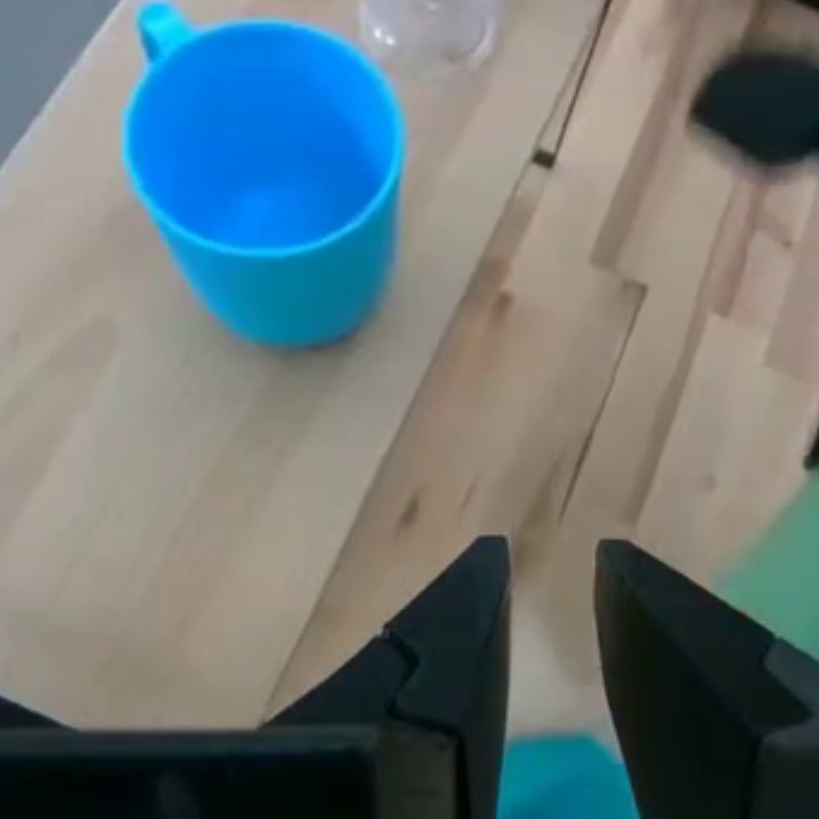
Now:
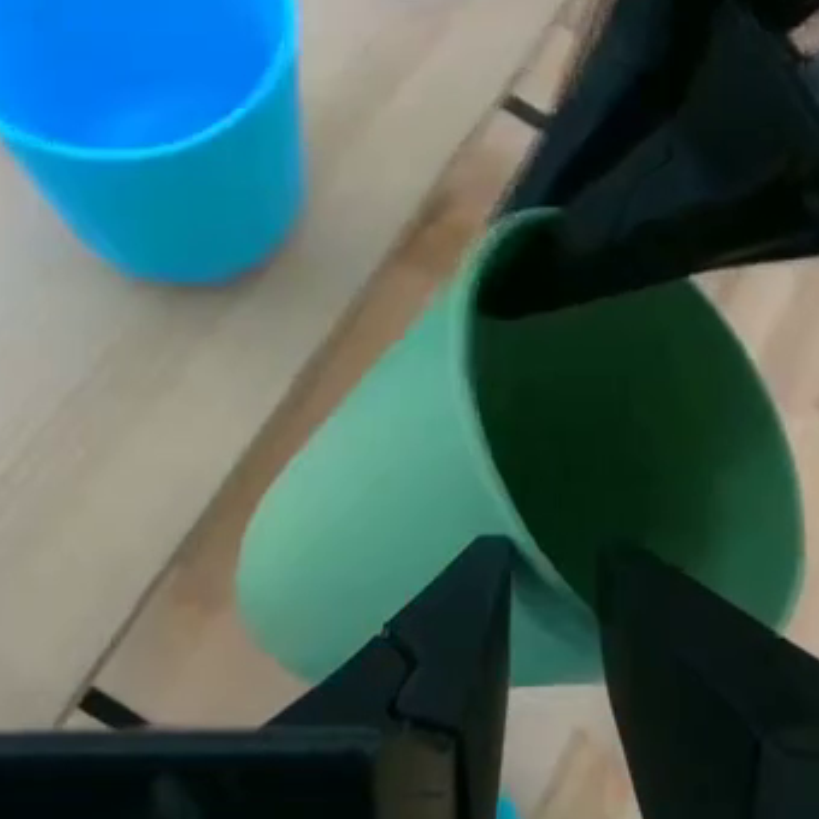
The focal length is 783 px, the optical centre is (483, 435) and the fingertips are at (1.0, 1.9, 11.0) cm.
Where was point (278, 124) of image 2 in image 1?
[383, 223]
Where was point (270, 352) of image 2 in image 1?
[378, 401]
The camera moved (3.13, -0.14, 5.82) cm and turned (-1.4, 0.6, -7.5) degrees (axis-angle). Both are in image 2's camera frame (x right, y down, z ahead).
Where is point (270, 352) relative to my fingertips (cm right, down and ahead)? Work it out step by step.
Same point in image 1: (378, 401)
Lens distortion: small
With the camera's turn undone = (378, 401) rotated by (1.4, -0.6, 7.5) degrees = (376, 368)
Parallax in x = 376 - 270 = 106 px
Pixels from centre = 376 - 483 = -107 px
Depth = (focal length · move right - pixels from centre · move ahead) / parallax = (783 · 3.13 - (-107) · 5.82) / 106 = (2450.79 - (-622.74)) / 106 = 3073.53 / 106 = 29.0 cm
Right of the camera = (x - centre x) · depth / focal length = (270 - 483) · 29.0 / 783 = -7.9 cm
Down from the camera = (y - centre y) · depth / focal length = (352 - 435) · 29.0 / 783 = -3.1 cm
From the fingertips = (right, down, depth) - fingertips = (-7.9, -3.1, 29.0) - (1.0, 1.9, 11.0) = (-8.9, -5.0, 18.0) cm
Between the fingers? no
